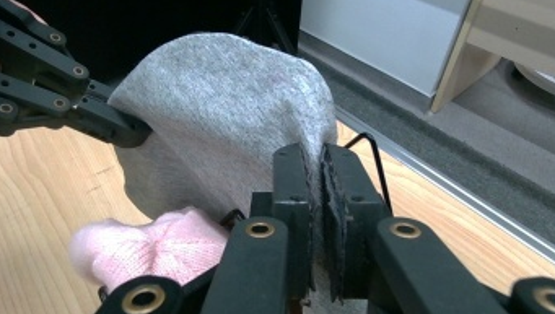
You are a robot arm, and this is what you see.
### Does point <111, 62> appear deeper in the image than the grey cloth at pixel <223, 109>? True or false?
True

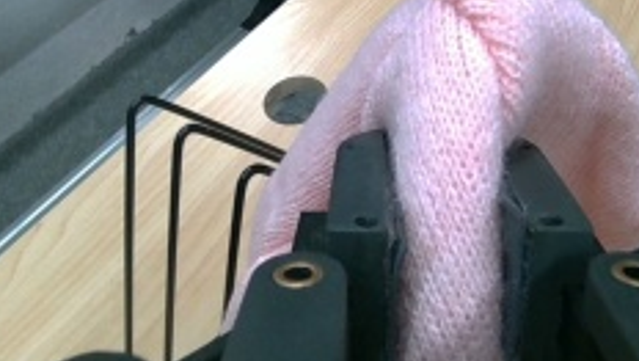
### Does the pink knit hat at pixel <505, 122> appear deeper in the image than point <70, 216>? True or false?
False

